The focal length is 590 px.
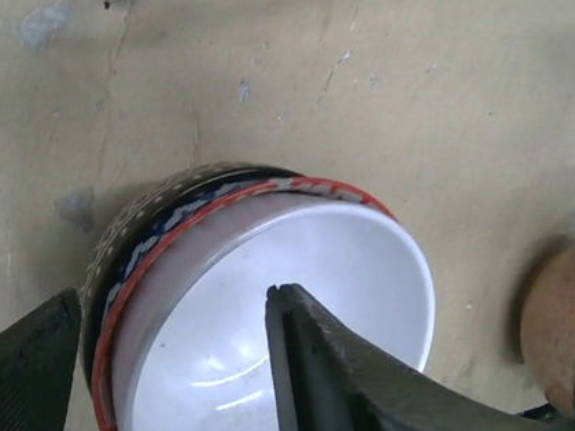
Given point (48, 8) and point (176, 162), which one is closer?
point (48, 8)

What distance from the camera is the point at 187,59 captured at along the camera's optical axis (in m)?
0.232

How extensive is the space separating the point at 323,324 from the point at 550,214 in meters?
0.324

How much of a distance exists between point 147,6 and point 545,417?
415 mm

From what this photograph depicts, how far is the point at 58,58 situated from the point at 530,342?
31.0 centimetres

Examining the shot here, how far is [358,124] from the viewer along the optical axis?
28.9cm

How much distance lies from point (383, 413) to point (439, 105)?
0.264 metres

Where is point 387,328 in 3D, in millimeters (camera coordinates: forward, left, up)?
(207, -33, -38)

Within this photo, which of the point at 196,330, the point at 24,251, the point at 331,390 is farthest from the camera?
the point at 24,251

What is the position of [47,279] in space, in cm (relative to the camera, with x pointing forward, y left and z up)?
(22.6, 9.6, -2.6)

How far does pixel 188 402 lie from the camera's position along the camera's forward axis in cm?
19.1

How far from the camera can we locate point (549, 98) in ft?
1.188

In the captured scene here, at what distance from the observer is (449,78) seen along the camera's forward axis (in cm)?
31.3

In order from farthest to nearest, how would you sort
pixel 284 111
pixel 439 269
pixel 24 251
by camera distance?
pixel 439 269
pixel 284 111
pixel 24 251

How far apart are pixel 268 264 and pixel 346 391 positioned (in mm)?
111

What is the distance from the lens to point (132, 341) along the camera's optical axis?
0.151 metres

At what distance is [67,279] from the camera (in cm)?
23.1

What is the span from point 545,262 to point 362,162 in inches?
7.09

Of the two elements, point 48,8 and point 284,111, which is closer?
point 48,8

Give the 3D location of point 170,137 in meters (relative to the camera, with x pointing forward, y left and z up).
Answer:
(0.238, 0.048, 0.032)

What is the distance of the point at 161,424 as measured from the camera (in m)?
0.175

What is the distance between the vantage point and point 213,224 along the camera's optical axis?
0.521 ft
